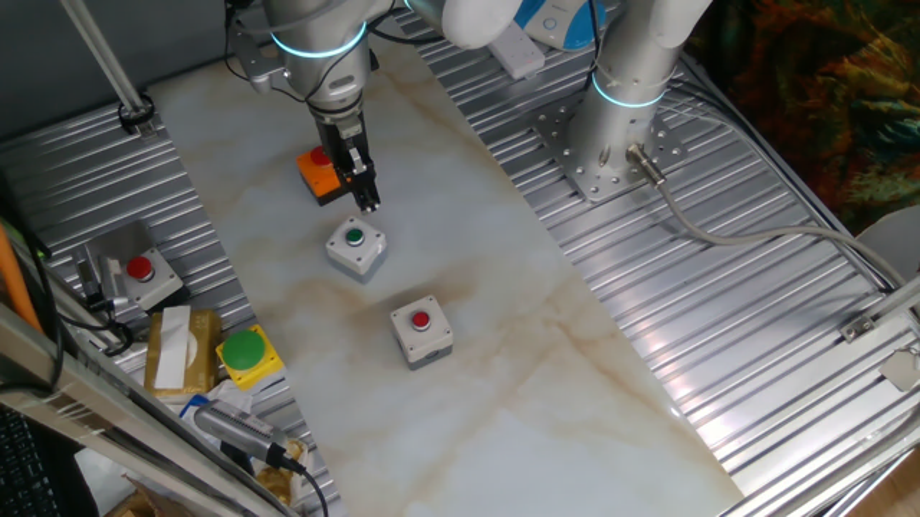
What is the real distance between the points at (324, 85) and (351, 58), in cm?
4.3
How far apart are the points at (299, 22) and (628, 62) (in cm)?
55.4
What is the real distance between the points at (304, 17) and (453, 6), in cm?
14.5
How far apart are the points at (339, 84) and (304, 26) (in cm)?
9.0
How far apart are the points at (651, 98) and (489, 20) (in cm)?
52.8
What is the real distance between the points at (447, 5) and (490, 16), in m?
0.045
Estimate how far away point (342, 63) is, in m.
0.702
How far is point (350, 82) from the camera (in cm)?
73.2
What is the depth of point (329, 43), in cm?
67.0
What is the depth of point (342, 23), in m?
0.658
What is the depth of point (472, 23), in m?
0.623
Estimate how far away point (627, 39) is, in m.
0.979
